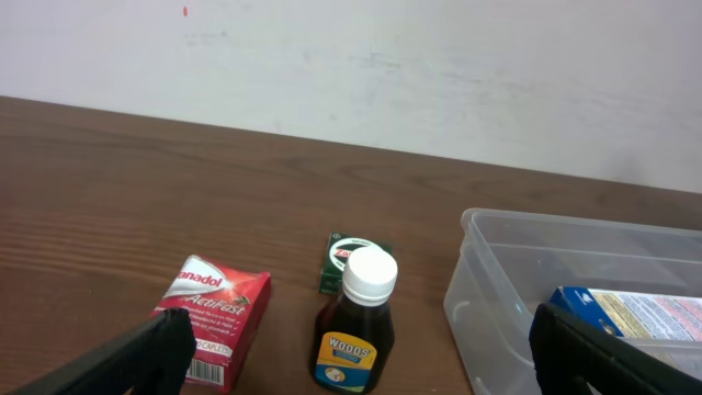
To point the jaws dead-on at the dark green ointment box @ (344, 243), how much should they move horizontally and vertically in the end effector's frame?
left 0.9 cm / down 11.8 cm

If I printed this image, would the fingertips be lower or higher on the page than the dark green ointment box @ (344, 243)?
lower

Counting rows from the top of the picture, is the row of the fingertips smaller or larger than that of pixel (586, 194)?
larger

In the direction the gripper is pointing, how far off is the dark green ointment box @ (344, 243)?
approximately 22.0 cm

